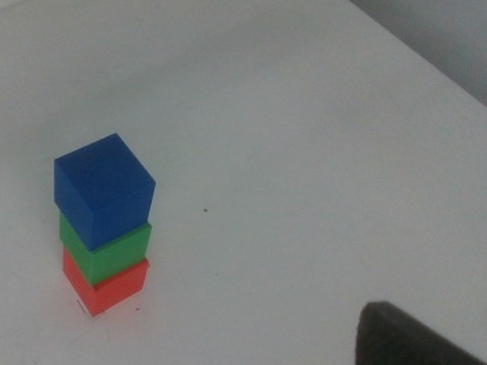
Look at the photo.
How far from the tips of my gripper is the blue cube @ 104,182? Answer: 0.301 metres
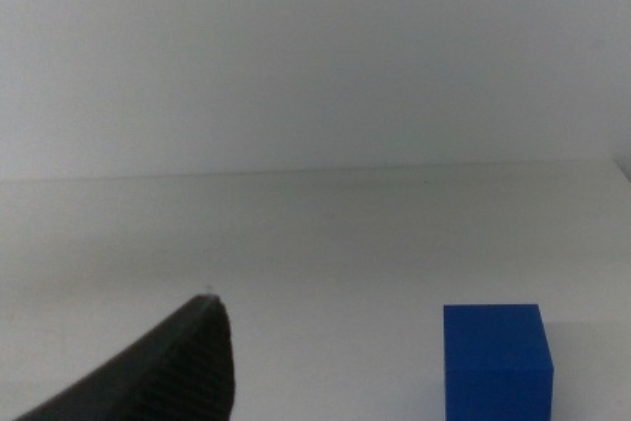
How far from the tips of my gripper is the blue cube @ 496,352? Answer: 0.217 metres
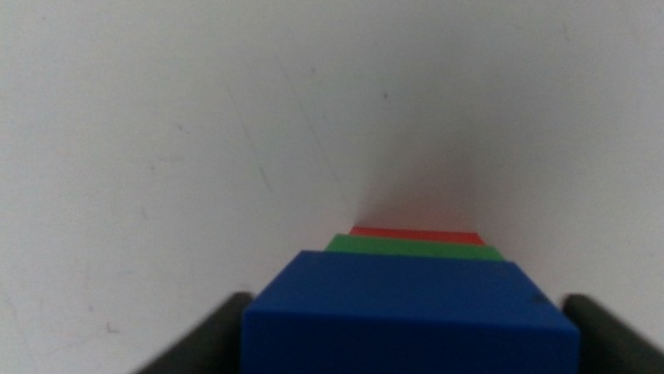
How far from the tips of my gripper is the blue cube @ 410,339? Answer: 0.026 metres
